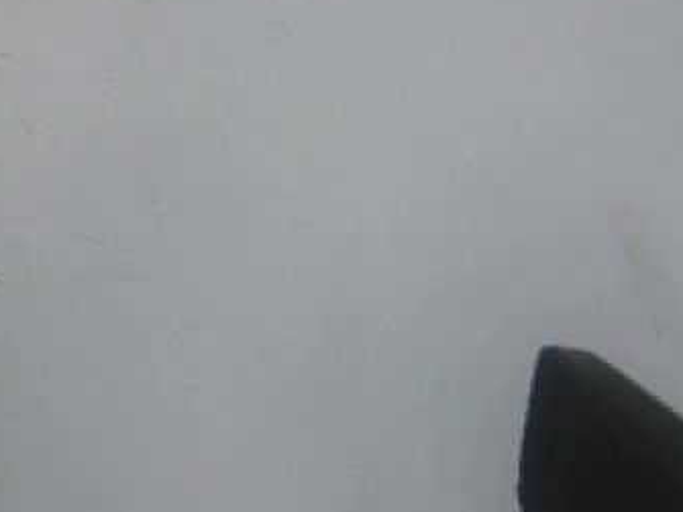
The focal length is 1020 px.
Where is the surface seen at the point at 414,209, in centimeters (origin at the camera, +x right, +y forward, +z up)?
(3.2, 45.0, 2.1)

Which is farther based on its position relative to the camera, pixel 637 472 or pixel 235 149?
pixel 235 149

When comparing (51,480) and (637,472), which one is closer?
(637,472)

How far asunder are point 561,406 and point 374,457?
0.275 meters

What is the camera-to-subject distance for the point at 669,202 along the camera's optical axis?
18.29 inches

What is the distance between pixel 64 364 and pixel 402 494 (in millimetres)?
136

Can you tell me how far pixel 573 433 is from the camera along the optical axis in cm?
11.1

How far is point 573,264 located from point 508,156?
6.2 centimetres

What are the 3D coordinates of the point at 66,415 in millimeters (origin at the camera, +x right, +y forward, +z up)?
(-103, 381, -59)

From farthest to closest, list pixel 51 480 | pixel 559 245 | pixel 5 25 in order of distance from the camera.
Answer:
pixel 5 25 > pixel 559 245 > pixel 51 480

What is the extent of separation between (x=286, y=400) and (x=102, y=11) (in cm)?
23.4

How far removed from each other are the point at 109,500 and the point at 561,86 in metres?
0.288

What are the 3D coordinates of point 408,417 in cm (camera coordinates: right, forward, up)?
(2.5, 39.3, -6.0)

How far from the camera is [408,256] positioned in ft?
1.428

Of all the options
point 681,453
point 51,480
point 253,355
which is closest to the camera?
point 681,453

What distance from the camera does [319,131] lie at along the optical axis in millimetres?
471

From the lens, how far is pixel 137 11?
0.507 metres

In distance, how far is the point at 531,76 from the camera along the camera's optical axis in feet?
1.651

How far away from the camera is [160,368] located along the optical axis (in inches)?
15.53

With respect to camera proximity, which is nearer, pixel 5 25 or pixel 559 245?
pixel 559 245

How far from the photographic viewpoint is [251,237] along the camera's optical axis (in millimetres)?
433

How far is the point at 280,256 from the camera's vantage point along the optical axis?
0.429 m

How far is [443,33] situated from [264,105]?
0.105 metres
